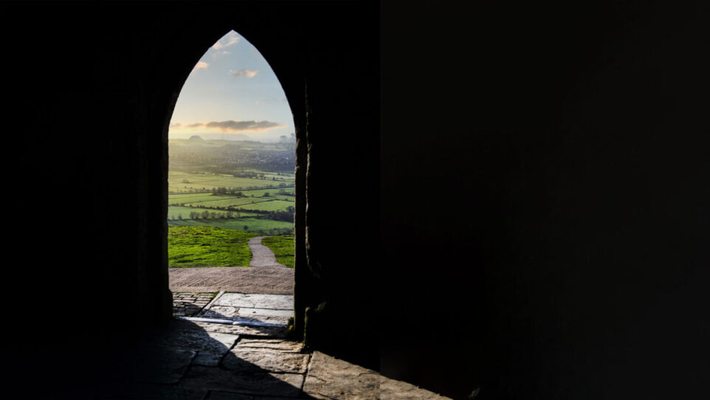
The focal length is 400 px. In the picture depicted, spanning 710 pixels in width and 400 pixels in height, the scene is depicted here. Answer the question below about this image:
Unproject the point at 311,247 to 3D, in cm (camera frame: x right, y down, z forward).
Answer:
(-40, 43, 368)

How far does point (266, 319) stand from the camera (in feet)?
15.0

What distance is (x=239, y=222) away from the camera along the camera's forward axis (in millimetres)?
17469

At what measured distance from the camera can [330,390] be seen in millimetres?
3111

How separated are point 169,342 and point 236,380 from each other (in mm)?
1039

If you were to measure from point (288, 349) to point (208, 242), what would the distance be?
7.96 meters

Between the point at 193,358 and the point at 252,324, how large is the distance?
841 mm

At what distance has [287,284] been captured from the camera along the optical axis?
6.17m

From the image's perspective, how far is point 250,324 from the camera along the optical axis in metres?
4.32

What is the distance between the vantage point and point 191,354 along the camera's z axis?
11.8 feet

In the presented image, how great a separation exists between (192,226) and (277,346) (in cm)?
1173

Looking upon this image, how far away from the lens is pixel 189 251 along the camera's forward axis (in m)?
9.49

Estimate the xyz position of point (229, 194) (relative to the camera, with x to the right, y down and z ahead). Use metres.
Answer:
(-6.59, -0.27, 21.05)

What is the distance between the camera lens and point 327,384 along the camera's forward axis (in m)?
3.19

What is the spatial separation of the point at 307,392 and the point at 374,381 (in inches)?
21.9

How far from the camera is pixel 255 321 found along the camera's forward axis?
443 centimetres

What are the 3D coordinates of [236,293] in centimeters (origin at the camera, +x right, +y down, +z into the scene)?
(-164, 129, 555)
